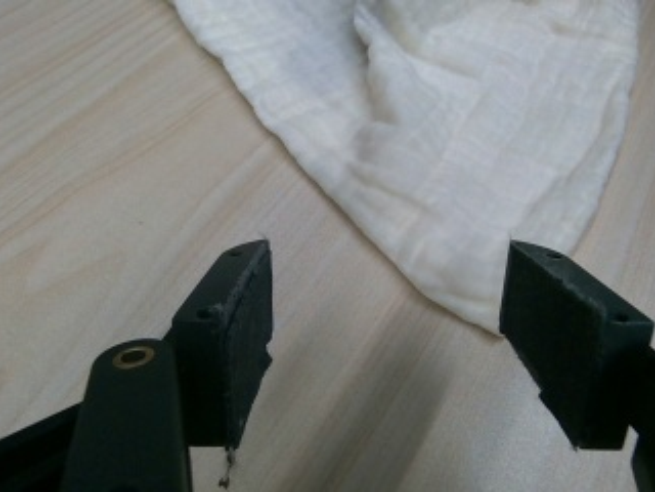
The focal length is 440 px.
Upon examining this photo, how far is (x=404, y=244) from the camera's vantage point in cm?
14.1

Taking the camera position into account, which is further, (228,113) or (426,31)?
(426,31)

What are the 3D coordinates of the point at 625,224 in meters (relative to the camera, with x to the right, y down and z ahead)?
(0.103, -0.007, 0.148)

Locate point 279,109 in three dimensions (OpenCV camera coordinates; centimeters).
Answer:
(-1.7, -5.0, 16.3)

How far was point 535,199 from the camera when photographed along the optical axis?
0.151 metres

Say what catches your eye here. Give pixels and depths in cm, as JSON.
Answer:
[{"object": "cloth", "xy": [469, 134], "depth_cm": 16.3}]

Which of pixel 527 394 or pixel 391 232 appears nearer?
pixel 527 394

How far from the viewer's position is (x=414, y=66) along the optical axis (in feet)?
0.584

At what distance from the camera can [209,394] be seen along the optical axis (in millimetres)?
68

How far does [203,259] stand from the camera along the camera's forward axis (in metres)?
0.136

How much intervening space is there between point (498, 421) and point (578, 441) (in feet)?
0.165

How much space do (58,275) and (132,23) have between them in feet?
0.363

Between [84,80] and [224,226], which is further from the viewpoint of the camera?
[84,80]

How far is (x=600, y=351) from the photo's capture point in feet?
0.219

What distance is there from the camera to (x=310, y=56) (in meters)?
0.177

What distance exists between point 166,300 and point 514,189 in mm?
120

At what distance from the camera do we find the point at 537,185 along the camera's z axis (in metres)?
0.154

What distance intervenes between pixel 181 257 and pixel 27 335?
45 millimetres
